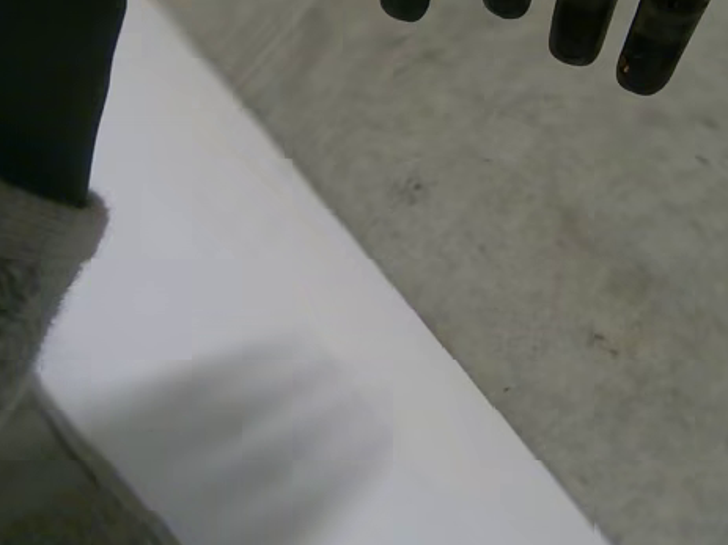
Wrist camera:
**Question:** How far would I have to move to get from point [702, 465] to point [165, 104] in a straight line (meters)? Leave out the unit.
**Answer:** 0.514

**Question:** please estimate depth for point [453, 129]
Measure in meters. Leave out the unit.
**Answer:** 0.544

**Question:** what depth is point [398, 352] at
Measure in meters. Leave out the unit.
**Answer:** 0.485

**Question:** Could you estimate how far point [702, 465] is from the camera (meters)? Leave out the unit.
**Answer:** 0.489

